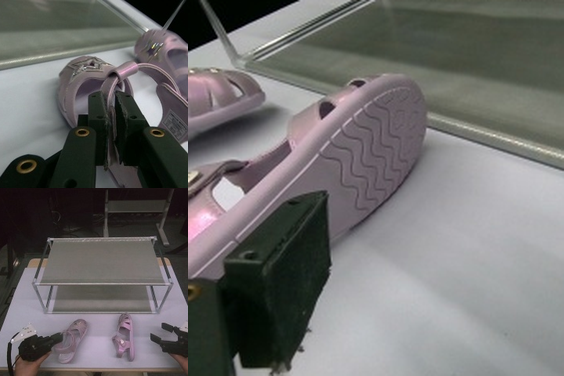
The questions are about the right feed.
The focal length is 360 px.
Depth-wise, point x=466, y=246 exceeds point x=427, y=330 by 2 centimetres.
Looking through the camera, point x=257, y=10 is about 117 centimetres away.
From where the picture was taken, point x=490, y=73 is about 29 centimetres away.
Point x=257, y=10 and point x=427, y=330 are 126 centimetres apart.
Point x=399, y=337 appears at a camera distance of 15 centimetres.
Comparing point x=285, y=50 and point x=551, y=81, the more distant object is point x=285, y=50.
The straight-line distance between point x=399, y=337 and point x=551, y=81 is 21 centimetres.
